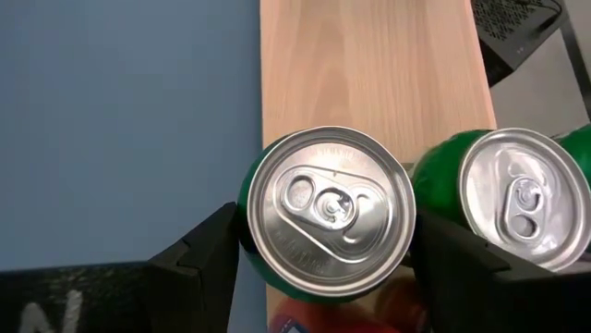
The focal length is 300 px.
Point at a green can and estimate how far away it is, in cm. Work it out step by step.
Position in the image: (327, 212)
Endpoints: (326, 127), (326, 302)
Apparent size = 302 − 127 = 175 px
True size ≈ 5.3 cm
Depth = focal length × true size / apparent size = 300 × 5.3 / 175 = 9.1 cm
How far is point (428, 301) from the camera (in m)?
0.086
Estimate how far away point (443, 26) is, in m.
0.279
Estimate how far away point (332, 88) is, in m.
0.253
